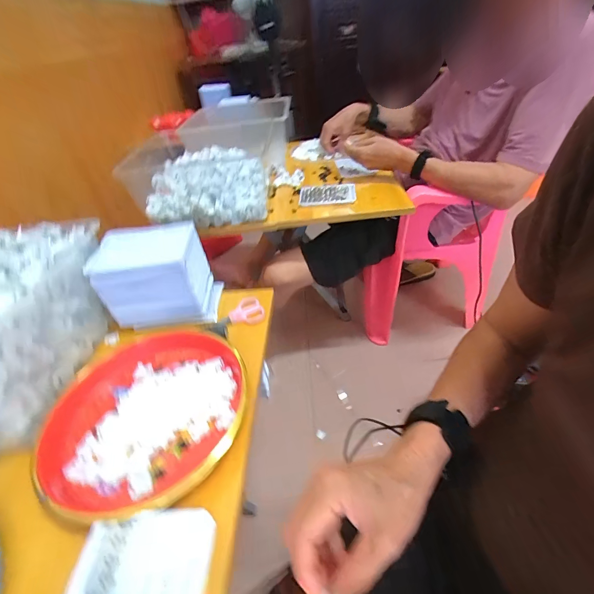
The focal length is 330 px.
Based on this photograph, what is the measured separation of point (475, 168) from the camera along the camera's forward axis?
698mm

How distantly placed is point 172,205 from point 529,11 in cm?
100.0

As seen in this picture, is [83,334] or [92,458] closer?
[92,458]

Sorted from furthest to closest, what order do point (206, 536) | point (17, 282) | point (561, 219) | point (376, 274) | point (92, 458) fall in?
1. point (376, 274)
2. point (17, 282)
3. point (92, 458)
4. point (206, 536)
5. point (561, 219)

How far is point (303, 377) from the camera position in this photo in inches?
38.76

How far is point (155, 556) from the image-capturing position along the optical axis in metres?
0.254

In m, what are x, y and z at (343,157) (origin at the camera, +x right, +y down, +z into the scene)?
(0.139, -0.414, 0.968)

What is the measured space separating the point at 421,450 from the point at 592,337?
145mm

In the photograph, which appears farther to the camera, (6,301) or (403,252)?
(403,252)

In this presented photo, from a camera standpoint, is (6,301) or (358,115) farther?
(358,115)

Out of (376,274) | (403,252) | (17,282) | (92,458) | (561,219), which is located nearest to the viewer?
(561,219)

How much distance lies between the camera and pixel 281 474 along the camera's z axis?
2.594ft

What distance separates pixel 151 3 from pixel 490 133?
109.2cm

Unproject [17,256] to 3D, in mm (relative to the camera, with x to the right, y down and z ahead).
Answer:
(-340, -49, 396)

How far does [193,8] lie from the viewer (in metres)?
1.197

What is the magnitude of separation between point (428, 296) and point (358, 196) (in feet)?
1.883

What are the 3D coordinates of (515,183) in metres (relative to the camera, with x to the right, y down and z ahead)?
(0.445, -0.231, 0.664)

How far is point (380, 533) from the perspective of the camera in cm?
22.0

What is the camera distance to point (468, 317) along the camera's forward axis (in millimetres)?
1058

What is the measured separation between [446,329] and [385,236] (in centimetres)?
42.6

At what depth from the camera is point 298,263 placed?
78.9cm

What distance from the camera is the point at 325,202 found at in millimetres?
749

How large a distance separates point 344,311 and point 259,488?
1.891 feet
